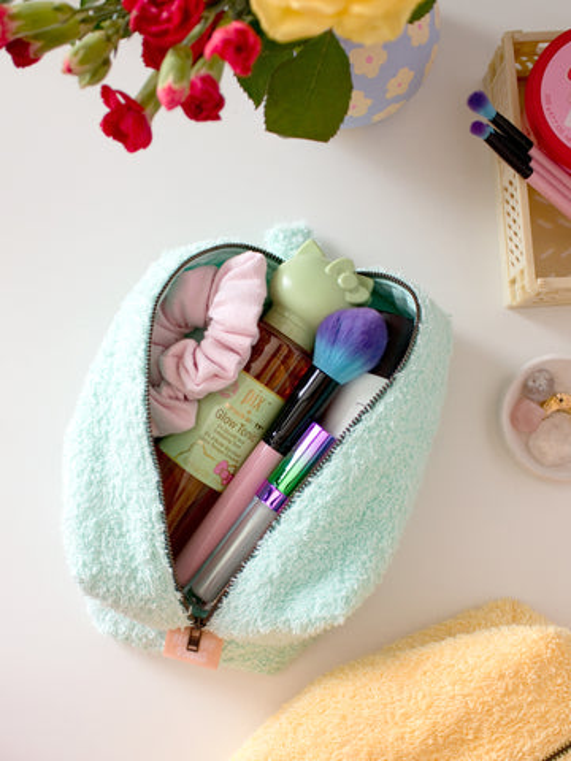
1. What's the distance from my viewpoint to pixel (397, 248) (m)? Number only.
0.648
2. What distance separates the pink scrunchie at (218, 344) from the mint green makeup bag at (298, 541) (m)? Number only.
0.113
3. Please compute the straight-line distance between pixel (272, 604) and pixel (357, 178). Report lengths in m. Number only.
0.254
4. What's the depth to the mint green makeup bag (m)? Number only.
0.570
